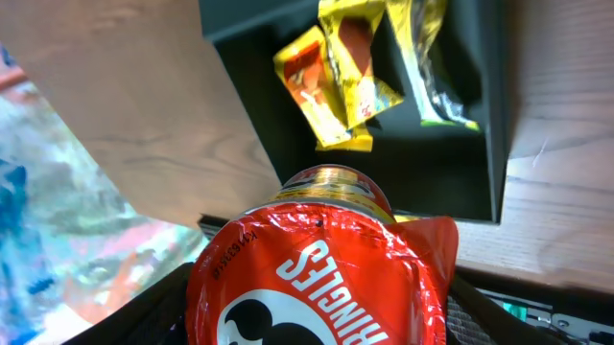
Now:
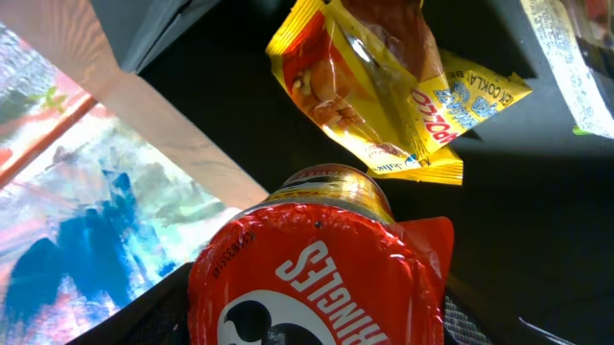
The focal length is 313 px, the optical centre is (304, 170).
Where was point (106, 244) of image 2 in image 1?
out of view
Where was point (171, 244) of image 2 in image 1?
[55, 257]
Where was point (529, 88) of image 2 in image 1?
[404, 98]
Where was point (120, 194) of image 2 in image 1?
[10, 189]
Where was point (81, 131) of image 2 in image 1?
out of view
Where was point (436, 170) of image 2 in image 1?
[359, 142]
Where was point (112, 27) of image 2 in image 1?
[217, 13]
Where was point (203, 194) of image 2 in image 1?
[110, 207]
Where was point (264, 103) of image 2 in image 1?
[266, 86]
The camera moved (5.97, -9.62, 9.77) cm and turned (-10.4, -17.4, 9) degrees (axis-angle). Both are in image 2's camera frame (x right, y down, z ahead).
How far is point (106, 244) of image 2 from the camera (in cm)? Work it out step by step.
Match in image 1: out of view, so can't triangulate
Depth by eye ≈ 99.4 cm
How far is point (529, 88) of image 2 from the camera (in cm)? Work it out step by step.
Match in image 1: (404, 98)
Lens distortion: small
With the camera's turn undone = (404, 98) rotated by (10.4, 17.4, -9) degrees = (515, -11)
Parallax in y = -11 - 88 = -99 px
Pixels from centre = -11 - 170 = -181 px
Depth = (focal length * move down - pixels from centre * move ahead) / parallax = (313 * (-9.62) - (-181) * 9.77) / (-99) = (-3011.06 - (-1768.37)) / (-99) = -1242.69 / (-99) = 12.6 cm
